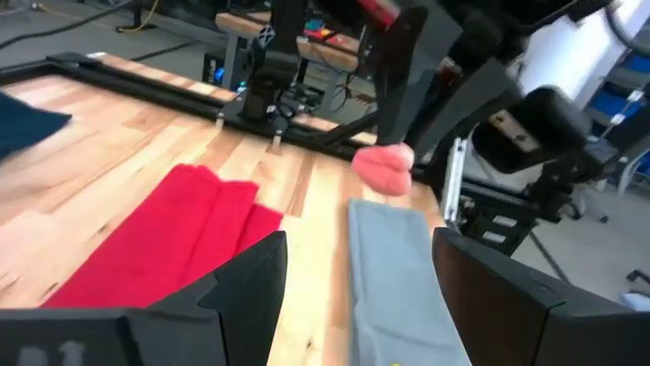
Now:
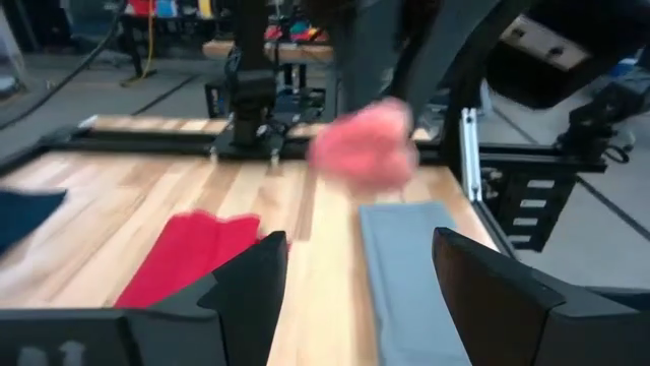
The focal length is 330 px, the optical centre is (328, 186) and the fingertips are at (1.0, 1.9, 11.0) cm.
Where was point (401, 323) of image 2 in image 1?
[374, 304]
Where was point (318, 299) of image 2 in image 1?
[302, 269]
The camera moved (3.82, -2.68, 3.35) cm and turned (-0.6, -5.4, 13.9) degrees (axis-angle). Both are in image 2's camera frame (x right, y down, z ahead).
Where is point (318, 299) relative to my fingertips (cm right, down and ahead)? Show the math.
In image 1: (302, 269)
Lens distortion: small
Corrected for the turn = (302, 269) rotated by (0.6, 5.4, -13.9) degrees = (353, 265)
Parallax in x = 353 − 318 = 35 px
Pixels from centre = 353 − 328 = 25 px
Depth = (focal length × move right − pixels from centre × move ahead) ÷ parallax = (330 × 3.82 − 25 × 3.35) ÷ 35 = (1260.6 − 83.75) ÷ 35 = 1176.85 ÷ 35 = 33.6 cm
Right of the camera = (x − centre x) × depth ÷ focal length = (318 − 328) × 33.6 ÷ 330 = -1.0 cm
Down from the camera = (y − centre y) × depth ÷ focal length = (299 − 186) × 33.6 ÷ 330 = 11.5 cm
Offset = (right, down, depth) − fingertips = (-1.0, 11.5, 33.6) − (1.0, 1.9, 11.0) = (-2.0, 9.6, 22.6) cm
Between the fingers? no
